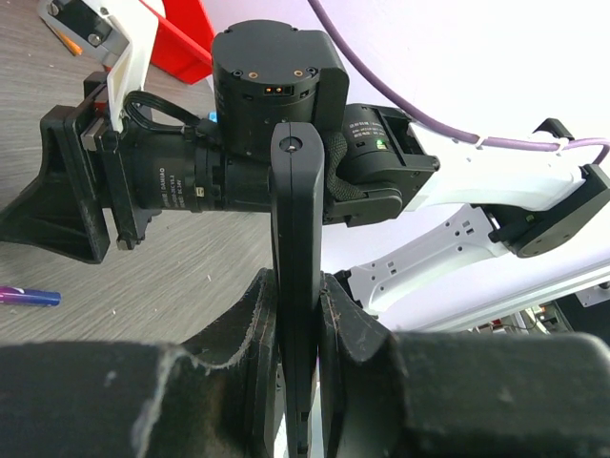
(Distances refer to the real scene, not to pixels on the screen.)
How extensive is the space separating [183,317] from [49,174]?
22.1cm

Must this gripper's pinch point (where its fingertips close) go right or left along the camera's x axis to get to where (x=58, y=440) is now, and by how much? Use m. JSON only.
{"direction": "left", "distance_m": 0.016}

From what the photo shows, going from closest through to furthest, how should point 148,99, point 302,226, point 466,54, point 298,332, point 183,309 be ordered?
point 302,226 < point 298,332 < point 148,99 < point 183,309 < point 466,54

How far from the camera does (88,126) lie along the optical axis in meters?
0.20

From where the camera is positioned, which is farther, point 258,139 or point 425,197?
point 425,197

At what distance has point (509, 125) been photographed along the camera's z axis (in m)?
0.74

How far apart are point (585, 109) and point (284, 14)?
0.61 m

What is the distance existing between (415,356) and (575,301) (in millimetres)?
1126

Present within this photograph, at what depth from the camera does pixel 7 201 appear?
0.27 m

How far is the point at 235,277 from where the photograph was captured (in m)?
0.53

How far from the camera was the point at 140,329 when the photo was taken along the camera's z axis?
13.19 inches

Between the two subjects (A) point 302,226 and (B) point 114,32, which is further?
(B) point 114,32

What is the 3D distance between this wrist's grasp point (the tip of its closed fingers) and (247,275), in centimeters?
42.7

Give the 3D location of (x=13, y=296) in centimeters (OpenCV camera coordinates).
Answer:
(-19.0, 4.2, 24.0)

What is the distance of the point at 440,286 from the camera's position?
0.84 metres

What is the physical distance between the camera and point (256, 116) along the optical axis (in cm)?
18.8

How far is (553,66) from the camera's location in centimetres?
69.9

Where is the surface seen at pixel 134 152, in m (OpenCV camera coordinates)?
(-0.104, -0.048, 0.226)

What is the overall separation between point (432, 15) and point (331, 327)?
0.80 meters

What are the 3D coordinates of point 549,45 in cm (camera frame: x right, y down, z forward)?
(45.5, -34.7, 69.1)

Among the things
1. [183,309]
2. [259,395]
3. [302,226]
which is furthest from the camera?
[183,309]

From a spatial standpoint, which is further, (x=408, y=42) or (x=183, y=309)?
(x=408, y=42)

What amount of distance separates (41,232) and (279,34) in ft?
0.65

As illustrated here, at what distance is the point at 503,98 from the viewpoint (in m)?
0.73

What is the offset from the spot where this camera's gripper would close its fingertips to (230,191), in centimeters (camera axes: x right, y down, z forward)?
(-4.5, -4.4, 9.0)

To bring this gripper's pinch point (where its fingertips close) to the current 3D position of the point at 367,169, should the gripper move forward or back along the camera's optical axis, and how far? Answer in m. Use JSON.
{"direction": "forward", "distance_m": 0.094}

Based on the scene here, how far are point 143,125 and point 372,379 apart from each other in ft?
0.76
